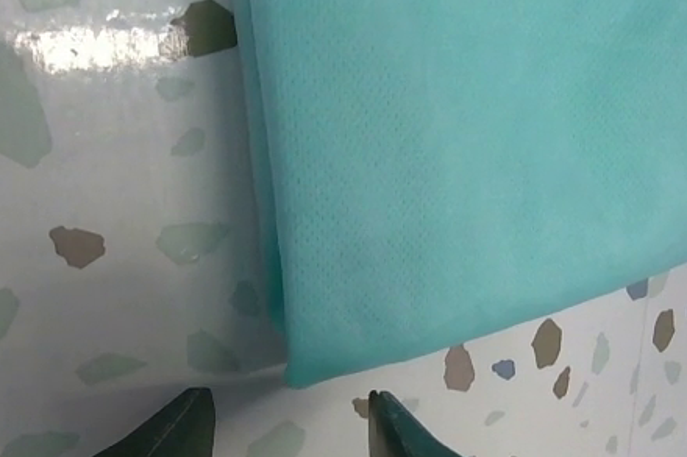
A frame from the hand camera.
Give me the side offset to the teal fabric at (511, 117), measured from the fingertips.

0.059 m to the right.

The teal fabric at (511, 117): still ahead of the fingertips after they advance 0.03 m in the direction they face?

Yes.

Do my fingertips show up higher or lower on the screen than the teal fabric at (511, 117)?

Lower.

